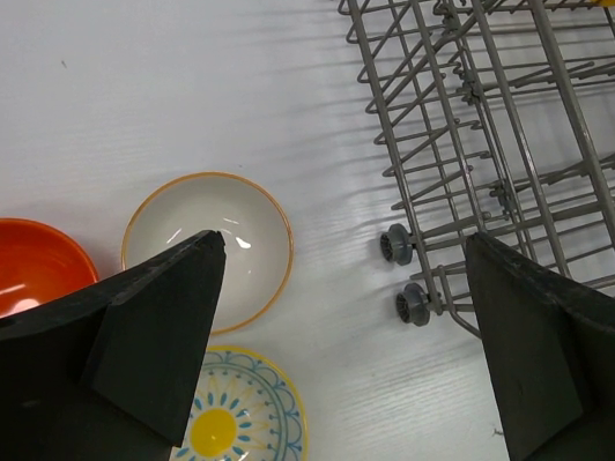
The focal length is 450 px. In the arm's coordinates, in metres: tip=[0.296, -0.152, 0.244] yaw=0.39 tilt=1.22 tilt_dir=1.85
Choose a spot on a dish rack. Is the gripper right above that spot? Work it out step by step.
Dish rack: pixel (459, 65)
Spot straight below the gripper: (276, 292)
Gap right in the picture ≈ 0.167 m
Gap up in the picture ≈ 0.224 m
Picture right, in the arm's axes = (cos(yaw), sin(yaw)) = (cos(0.39), sin(0.39)) = (0.925, 0.380)
Picture up, in the arm's axes = (-sin(yaw), cos(yaw)) = (-0.380, 0.925)
Move = gap right × picture right + gap up × picture up = 0.167 × (0.925, 0.380) + 0.224 × (-0.380, 0.925) = (0.069, 0.271) m
Target = tip + move = (0.296, -0.152) + (0.069, 0.271) = (0.365, 0.119) m
Length of the move = √(0.069² + 0.271²) = 0.280 m
Lined up (within 0.02 m)? 0.280 ≥ 0.02, so no
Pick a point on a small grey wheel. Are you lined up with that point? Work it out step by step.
Small grey wheel: pixel (413, 311)
Spot straight below the gripper: (276, 292)
Gap right in the picture ≈ 0.111 m
Gap up in the picture ≈ -0.011 m
Picture right, in the arm's axes = (cos(yaw), sin(yaw)) = (cos(0.39), sin(0.39)) = (0.925, 0.380)
Picture up, in the arm's axes = (-sin(yaw), cos(yaw)) = (-0.380, 0.925)
Move = gap right × picture right + gap up × picture up = 0.111 × (0.925, 0.380) + (-0.011) × (-0.380, 0.925) = (0.107, 0.032) m
Target = tip + move = (0.296, -0.152) + (0.107, 0.032) = (0.403, -0.120) m
Length of the move = √(0.107² + 0.032²) = 0.112 m
Lined up (within 0.02 m)? 0.112 ≥ 0.02, so no
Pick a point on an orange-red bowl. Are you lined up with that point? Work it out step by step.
Orange-red bowl: pixel (38, 265)
Spot straight below the gripper: (276, 292)
Gap right in the picture ≈ -0.154 m
Gap up in the picture ≈ 0.014 m
Picture right, in the arm's axes = (cos(yaw), sin(yaw)) = (cos(0.39), sin(0.39)) = (0.925, 0.380)
Picture up, in the arm's axes = (-sin(yaw), cos(yaw)) = (-0.380, 0.925)
Move = gap right × picture right + gap up × picture up = -0.154 × (0.925, 0.380) + 0.014 × (-0.380, 0.925) = (-0.148, -0.046) m
Target = tip + move = (0.296, -0.152) + (-0.148, -0.046) = (0.148, -0.198) m
Length of the move = √((-0.148)² + (-0.046)²) = 0.155 m
Lined up (within 0.02 m)? 0.155 ≥ 0.02, so no
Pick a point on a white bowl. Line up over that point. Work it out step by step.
White bowl: pixel (200, 201)
Spot straight below the gripper: (276, 292)
Gap right in the picture ≈ -0.059 m
Gap up in the picture ≈ 0.066 m
Picture right, in the arm's axes = (cos(yaw), sin(yaw)) = (cos(0.39), sin(0.39)) = (0.925, 0.380)
Picture up, in the arm's axes = (-sin(yaw), cos(yaw)) = (-0.380, 0.925)
Move = gap right × picture right + gap up × picture up = -0.059 × (0.925, 0.380) + 0.066 × (-0.380, 0.925) = (-0.080, 0.039) m
Target = tip + move = (0.296, -0.152) + (-0.080, 0.039) = (0.216, -0.113) m
Length of the move = √((-0.080)² + 0.039²) = 0.089 m
Lined up to begin with (within 0.02 m)? 0.089 ≥ 0.02, so no
